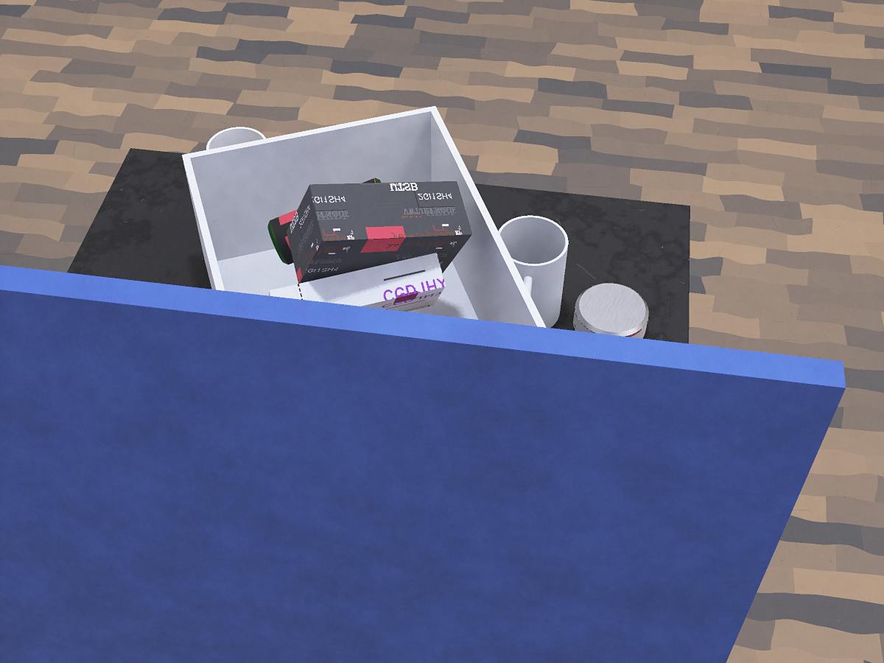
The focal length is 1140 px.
Give me the range from the camera to the box at column 376, row 226. No need to be exact.
About 4 feet
Give me the range from the camera to the can at column 611, row 311. No need to be exact.
About 4 feet
Give me the range from the camera to the surface at column 456, row 115. No need to be exact.
About 9 feet
Give me the range from the camera to the surface at column 390, row 208. No need to be exact.
About 4 feet
Give me the range from the camera to the surface at column 286, row 128. No need to be exact.
About 9 feet
Give me the range from the camera to the surface at column 709, row 260. No need to be exact.
About 8 feet
